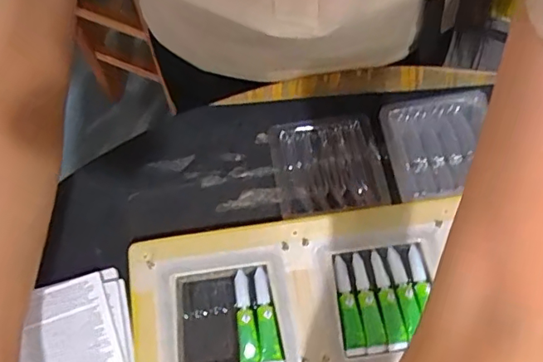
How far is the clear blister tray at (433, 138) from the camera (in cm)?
50.7
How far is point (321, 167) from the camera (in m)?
0.511
